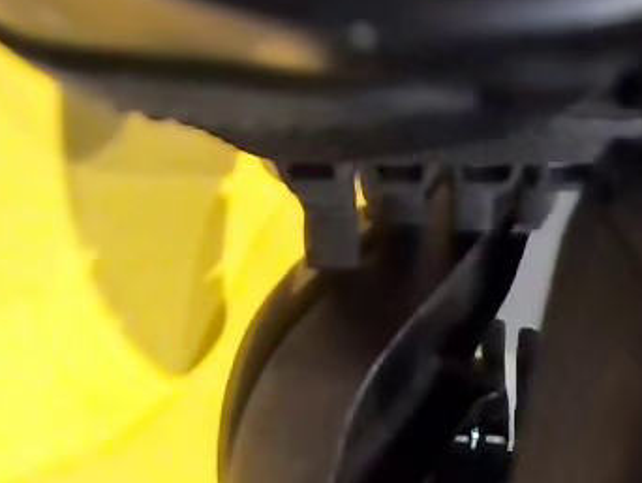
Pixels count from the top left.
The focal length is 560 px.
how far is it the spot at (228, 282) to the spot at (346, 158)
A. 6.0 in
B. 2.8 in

B

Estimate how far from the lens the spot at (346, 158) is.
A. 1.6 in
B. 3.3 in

B

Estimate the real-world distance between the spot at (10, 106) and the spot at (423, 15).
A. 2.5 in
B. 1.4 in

A

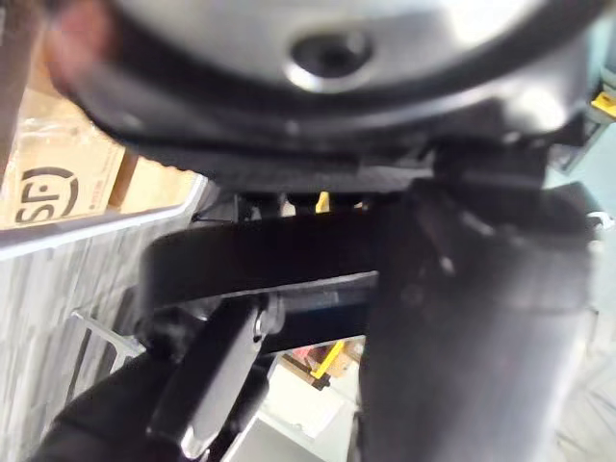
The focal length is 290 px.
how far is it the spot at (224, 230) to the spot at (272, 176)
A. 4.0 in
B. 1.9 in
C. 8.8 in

B

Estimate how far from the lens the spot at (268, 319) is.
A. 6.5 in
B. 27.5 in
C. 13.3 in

A

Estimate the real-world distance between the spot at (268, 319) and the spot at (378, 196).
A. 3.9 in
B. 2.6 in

A

